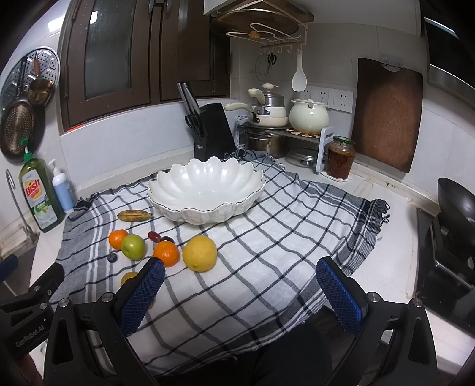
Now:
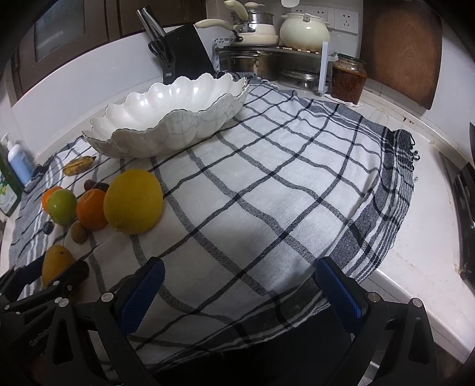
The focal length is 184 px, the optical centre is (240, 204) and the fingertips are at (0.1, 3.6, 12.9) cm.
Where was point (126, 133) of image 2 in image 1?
[193, 211]
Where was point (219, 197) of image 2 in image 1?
[247, 255]
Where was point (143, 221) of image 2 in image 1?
[208, 265]
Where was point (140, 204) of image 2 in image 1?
[209, 256]
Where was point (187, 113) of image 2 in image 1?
[231, 205]
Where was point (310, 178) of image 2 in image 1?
[299, 245]
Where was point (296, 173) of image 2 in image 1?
[291, 243]
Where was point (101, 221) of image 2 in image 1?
[174, 261]
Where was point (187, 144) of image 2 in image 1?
[225, 220]
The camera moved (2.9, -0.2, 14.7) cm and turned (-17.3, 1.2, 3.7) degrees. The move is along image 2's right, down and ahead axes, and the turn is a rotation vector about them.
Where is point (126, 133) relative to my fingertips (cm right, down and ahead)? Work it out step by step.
In image 1: (193, 211)
Lens distortion: too large to triangulate
Depth ≈ 15.1 cm
Right of the camera ≈ -11.7 cm
Down from the camera ≈ -7.3 cm
From the fingertips = (right, down, depth) - fingertips = (-11.7, -7.3, 15.1) - (0.1, 3.6, 12.9) = (-11.8, -10.9, 2.2) cm
Is that point where the fingertips would close? no
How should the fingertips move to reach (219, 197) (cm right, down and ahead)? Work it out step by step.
In image 1: (247, 255)
Lens distortion: small
With the camera's turn undone = (247, 255) rotated by (17.3, -1.2, -3.7) degrees = (244, 198)
Disparity in x = 244 - 219 = 25 px
Pixels from centre = 244 - 240 = 4 px
Depth = (focal length · move right - pixels from centre · move ahead) / disparity = (184 · 2.9 - 4 · 14.7) / 25 = (533.6 - 58.8) / 25 = 474.8 / 25 = 19.0 cm
Right of the camera = (x - centre x) · depth / focal length = (219 - 240) · 19.0 / 184 = -2.2 cm
Down from the camera = (y - centre y) · depth / focal length = (197 - 204) · 19.0 / 184 = -0.7 cm
From the fingertips = (right, down, depth) - fingertips = (-2.2, -0.7, 19.0) - (0.1, 3.6, 12.9) = (-2.3, -4.3, 6.1) cm
Is that point where the fingertips would close? no
